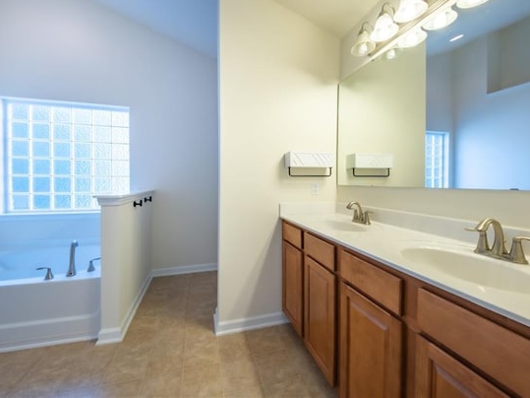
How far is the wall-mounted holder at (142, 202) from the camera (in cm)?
216.6
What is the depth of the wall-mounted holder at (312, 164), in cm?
176.7
